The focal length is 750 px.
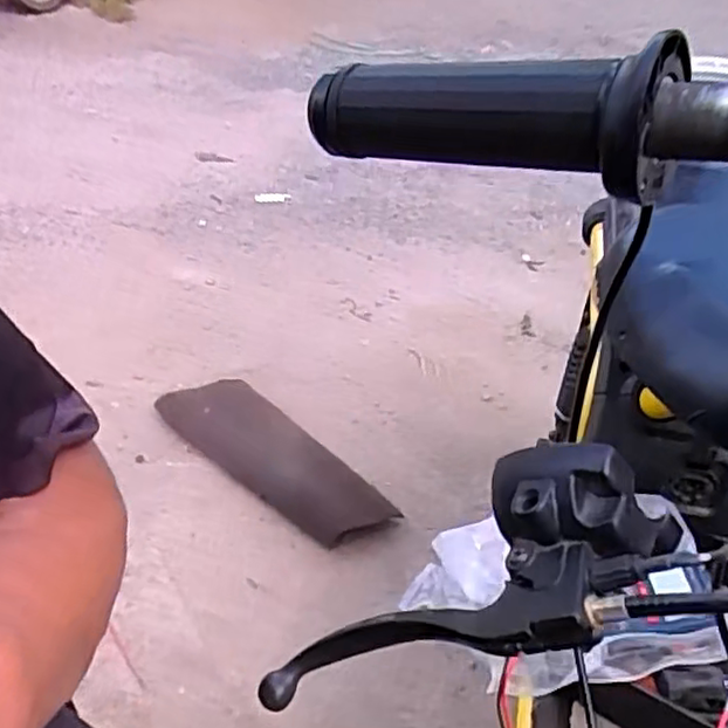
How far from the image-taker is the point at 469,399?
1.622 m

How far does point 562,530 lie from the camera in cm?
26.8

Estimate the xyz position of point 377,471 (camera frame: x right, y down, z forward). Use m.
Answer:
(0.026, 0.206, 1.444)

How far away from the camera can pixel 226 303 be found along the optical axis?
182.4 centimetres

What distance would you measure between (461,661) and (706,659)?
51.8 cm

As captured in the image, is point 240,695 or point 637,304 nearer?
point 637,304

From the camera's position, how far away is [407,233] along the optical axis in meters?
2.290

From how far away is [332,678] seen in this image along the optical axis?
1.125m

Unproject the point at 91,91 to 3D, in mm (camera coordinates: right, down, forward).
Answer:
(-923, -923, 2547)

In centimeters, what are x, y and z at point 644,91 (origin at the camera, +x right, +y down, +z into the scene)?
(8.0, -7.7, 21.3)

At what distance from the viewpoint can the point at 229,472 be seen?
139.2cm

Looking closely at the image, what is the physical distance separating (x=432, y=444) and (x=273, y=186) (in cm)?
105.7

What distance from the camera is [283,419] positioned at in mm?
1480

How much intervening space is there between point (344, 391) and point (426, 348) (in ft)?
0.811

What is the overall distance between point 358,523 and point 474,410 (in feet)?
1.408

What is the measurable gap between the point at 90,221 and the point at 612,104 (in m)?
2.059

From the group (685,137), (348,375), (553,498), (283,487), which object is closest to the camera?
(685,137)

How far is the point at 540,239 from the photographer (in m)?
2.159

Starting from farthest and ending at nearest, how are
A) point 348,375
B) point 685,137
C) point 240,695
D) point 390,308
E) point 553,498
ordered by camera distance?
point 390,308 → point 348,375 → point 240,695 → point 553,498 → point 685,137

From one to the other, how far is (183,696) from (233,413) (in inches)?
21.09

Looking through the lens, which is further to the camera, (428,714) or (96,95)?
(96,95)

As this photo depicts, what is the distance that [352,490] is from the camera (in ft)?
4.368

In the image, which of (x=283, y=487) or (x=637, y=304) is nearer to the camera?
(x=637, y=304)
